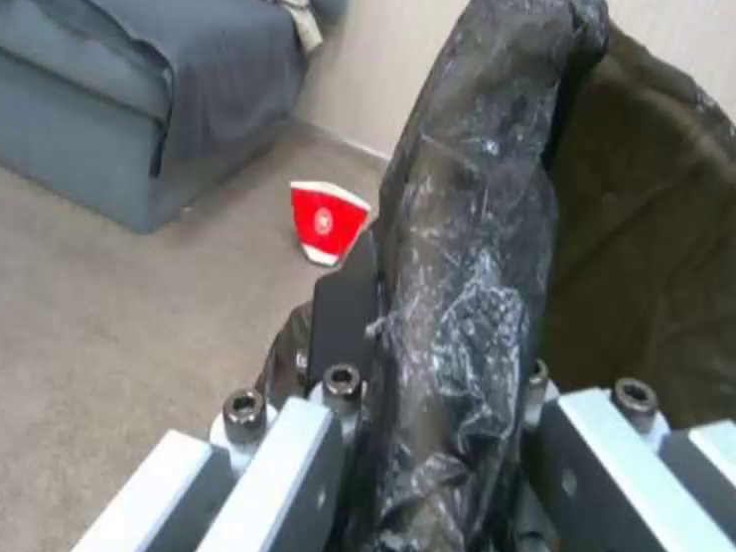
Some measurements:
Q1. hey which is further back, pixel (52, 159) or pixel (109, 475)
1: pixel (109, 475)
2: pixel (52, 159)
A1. 2

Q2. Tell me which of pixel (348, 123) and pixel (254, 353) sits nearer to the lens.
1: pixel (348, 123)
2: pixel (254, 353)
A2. 2

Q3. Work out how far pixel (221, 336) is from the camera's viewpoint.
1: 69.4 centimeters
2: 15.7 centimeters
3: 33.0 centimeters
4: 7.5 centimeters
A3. 1

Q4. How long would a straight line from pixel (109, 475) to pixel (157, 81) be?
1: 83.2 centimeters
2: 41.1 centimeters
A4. 2

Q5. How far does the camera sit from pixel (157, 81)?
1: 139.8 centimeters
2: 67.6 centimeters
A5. 2

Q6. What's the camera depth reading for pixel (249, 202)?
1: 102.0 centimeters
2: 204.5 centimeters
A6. 1

